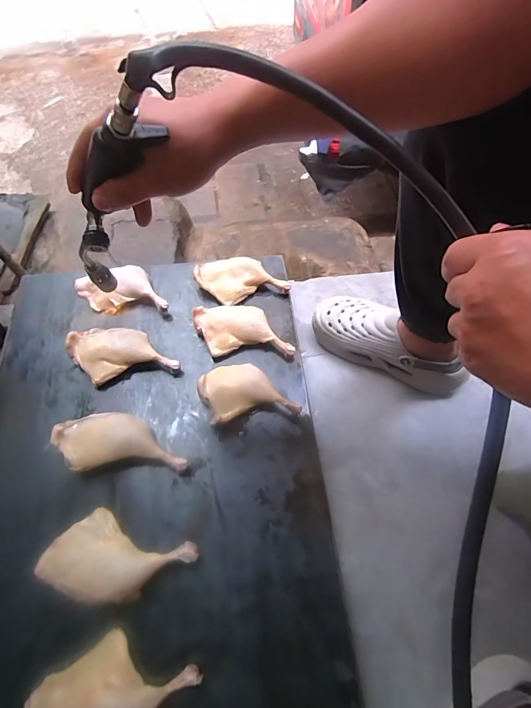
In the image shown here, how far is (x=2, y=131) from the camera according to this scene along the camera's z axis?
1970 millimetres

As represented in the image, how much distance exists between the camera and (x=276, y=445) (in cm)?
55.7

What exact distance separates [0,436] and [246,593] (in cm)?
40.3

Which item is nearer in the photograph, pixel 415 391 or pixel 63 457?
pixel 63 457

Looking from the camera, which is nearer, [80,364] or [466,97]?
[466,97]

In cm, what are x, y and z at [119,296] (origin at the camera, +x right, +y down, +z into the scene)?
(-25.9, -10.2, 67.0)

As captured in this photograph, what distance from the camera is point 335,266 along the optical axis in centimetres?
98.3

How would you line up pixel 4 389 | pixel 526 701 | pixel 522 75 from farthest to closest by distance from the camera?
pixel 4 389
pixel 526 701
pixel 522 75

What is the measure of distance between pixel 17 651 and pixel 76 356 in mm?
378

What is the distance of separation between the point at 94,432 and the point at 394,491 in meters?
0.45

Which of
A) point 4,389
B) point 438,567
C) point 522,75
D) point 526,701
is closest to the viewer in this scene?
point 522,75

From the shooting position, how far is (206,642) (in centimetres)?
44.0

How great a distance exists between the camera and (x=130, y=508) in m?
0.51

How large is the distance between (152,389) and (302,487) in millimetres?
276

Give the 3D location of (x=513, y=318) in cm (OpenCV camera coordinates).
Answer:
(12.4, -1.8, 18.9)

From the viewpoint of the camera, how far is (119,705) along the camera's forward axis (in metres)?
0.39

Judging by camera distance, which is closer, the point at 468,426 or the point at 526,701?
the point at 526,701

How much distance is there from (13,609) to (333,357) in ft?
1.91

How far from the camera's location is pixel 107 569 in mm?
451

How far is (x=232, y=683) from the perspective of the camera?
422 mm

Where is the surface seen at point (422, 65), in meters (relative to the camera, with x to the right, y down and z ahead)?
(0.101, -0.185, 0.242)

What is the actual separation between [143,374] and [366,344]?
37.6cm

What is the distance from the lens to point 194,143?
274 mm
